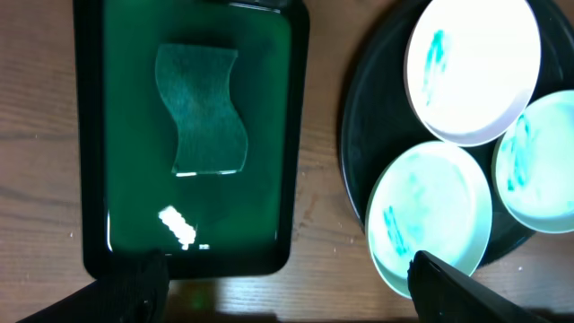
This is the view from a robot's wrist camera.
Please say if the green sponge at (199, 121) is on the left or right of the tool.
left
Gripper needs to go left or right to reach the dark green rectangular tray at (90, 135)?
left
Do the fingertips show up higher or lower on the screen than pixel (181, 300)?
higher
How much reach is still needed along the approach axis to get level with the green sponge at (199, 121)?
roughly 0.181 metres
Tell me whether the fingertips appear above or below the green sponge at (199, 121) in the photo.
below
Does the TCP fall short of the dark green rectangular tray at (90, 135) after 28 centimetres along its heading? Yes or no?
no
